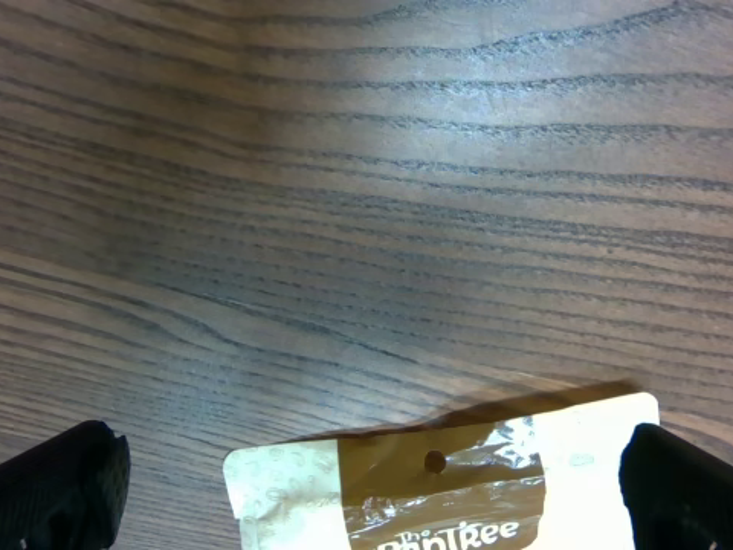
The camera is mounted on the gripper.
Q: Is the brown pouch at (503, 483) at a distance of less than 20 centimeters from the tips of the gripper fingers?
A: yes
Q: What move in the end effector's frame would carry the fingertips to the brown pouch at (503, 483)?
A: 5.1 centimeters to the right / 6.7 centimeters down / 5.1 centimeters forward
